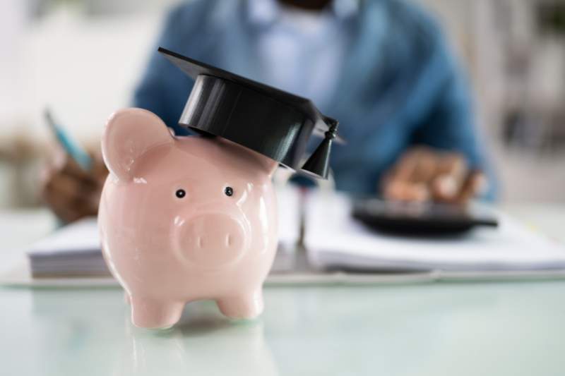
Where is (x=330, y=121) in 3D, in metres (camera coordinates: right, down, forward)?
(0.03, -0.04, 0.34)

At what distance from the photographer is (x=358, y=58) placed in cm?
138

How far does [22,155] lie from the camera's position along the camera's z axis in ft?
7.06

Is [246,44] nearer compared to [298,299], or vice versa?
[298,299]

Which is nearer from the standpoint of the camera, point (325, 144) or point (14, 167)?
point (325, 144)

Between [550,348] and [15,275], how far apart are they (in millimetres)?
457

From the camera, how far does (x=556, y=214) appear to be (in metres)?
0.93

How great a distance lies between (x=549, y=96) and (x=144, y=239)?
85.9 inches

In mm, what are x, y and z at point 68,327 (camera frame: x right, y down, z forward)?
(-156, 102, 390)

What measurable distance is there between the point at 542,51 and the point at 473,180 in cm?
157

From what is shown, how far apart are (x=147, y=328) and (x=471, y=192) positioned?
618 millimetres

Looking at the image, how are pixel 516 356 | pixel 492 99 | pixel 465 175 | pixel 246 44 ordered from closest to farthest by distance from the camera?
pixel 516 356 < pixel 465 175 < pixel 246 44 < pixel 492 99

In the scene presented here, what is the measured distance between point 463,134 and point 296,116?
3.72ft

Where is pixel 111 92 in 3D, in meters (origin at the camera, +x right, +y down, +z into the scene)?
(-0.69, -0.39, 2.18)

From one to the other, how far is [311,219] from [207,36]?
89cm

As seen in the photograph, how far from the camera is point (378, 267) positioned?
0.51 m

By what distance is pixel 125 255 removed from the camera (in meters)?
0.34

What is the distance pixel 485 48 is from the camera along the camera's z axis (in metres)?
2.07

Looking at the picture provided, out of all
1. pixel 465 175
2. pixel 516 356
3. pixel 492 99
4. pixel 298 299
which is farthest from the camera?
pixel 492 99

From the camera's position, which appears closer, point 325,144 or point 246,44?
point 325,144

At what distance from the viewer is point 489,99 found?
2127 millimetres

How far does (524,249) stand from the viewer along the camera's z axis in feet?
1.80

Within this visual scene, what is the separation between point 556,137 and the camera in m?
2.15
